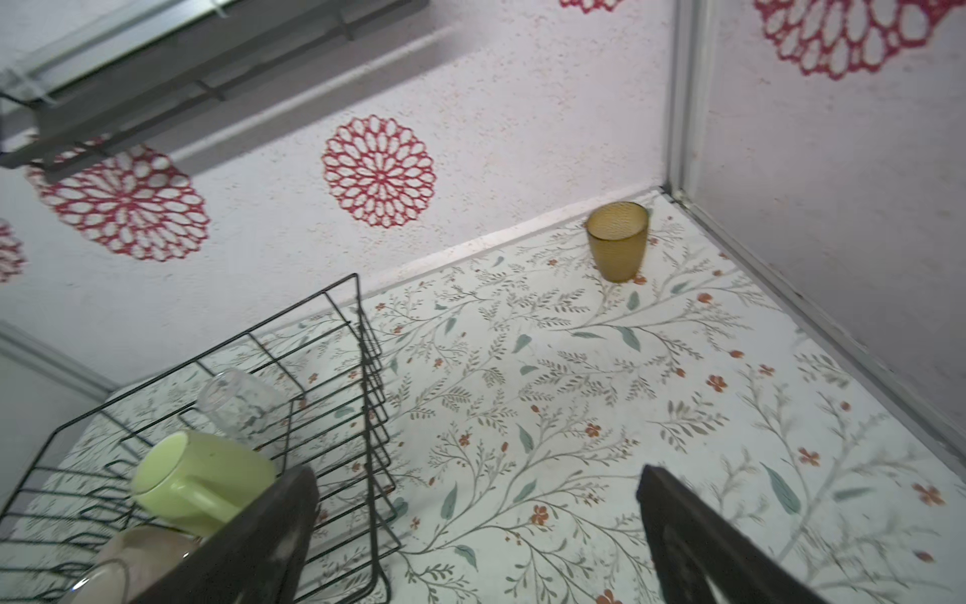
What would you say the width of the amber tumbler at x=619, y=221 is?

The span of the amber tumbler at x=619, y=221 from edge to edge is 64 mm.

What is the Euclidean distance between the dish rack at x=317, y=424 and the yellow-green mug at x=199, y=476?

The vector from the dish rack at x=317, y=424 to the yellow-green mug at x=199, y=476 has a length of 151 mm.

Which of the yellow-green mug at x=199, y=476 and the amber tumbler at x=619, y=221 is at the front, depth-wise?

Weighing the yellow-green mug at x=199, y=476 against the amber tumbler at x=619, y=221 for camera distance, the nearer is the yellow-green mug.

Range to the dish rack at x=317, y=424?

Seen from the camera, the dish rack at x=317, y=424 lies at a depth of 460 mm.

